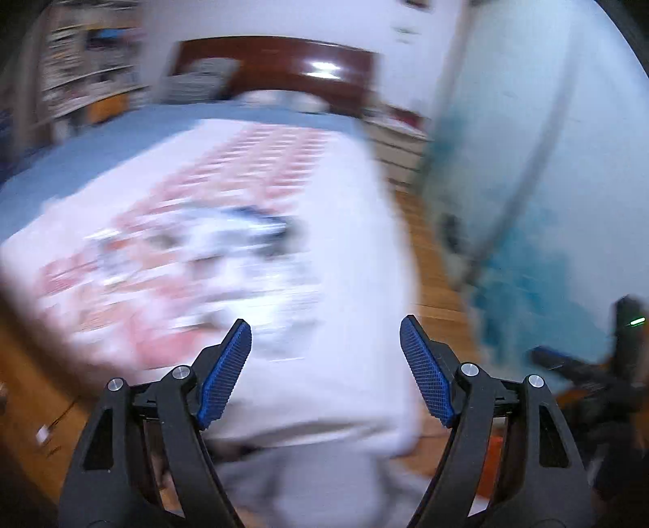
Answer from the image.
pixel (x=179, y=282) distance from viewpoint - 28cm
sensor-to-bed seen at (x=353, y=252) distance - 42cm
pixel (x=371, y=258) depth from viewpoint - 42cm
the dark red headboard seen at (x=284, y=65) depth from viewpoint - 153cm
